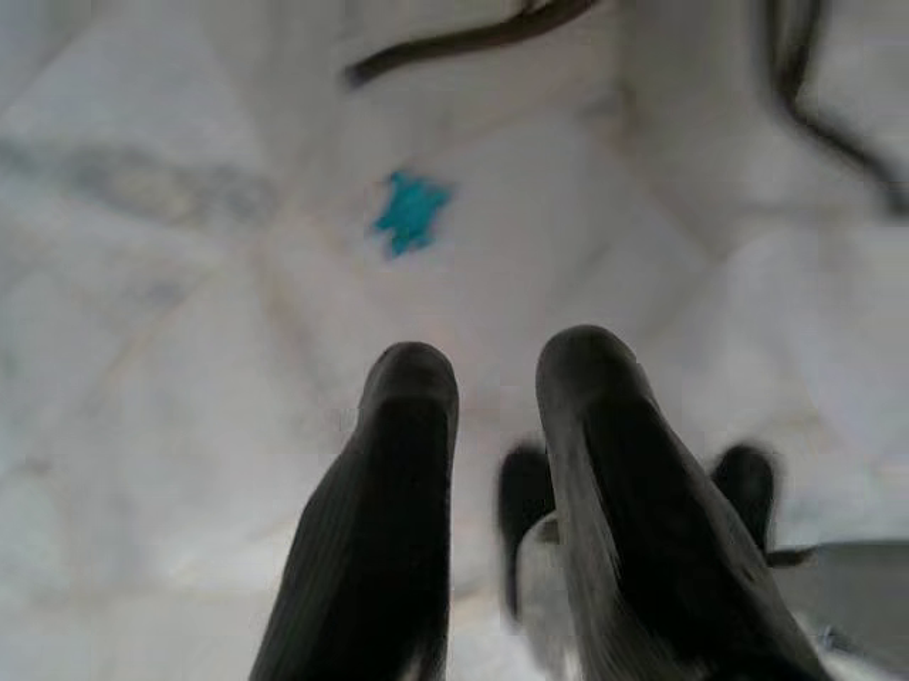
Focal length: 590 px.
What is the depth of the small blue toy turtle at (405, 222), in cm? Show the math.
Physical size ≈ 9.3 cm
Opposite edges: (392, 255), (424, 178)
Size in the image = sqrt((424 - 392)^2 + (255 - 178)^2) = 83 px
Distance = focal length * physical size / size in the image = 590 * 9.3 / 83 = 66.1 cm
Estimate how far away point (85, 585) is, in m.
0.676
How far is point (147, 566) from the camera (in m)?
0.671
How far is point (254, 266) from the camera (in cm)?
65.5
